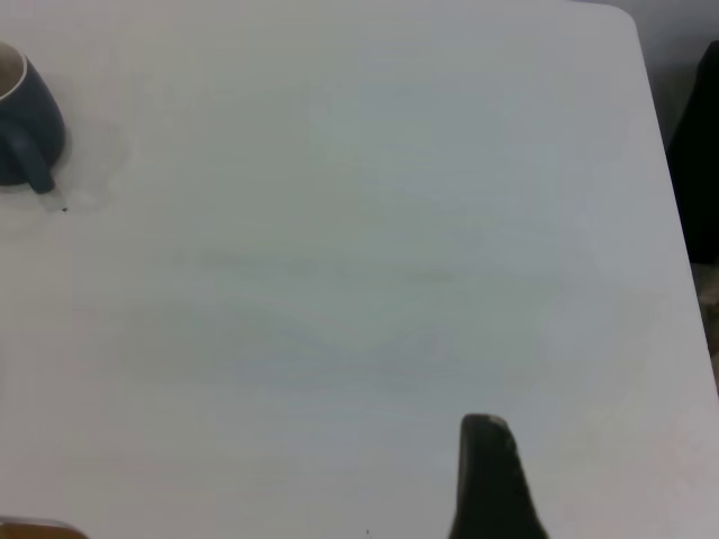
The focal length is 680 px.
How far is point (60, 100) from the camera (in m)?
0.611
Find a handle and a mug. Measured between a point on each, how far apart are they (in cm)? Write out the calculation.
Handle: pixel (24, 148), depth ≈ 51.4 cm
Mug: pixel (30, 118), depth ≈ 52.3 cm
Offset in the image plane ≈ 2.5 cm
Depth offset = 52.3 − 51.4 = 0.9 cm
Distance = √(offset in the image plane² + depth offset²) = √(2.5² + 0.9²) = 2.7 cm
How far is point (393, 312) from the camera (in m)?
0.517
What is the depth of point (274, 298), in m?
0.519
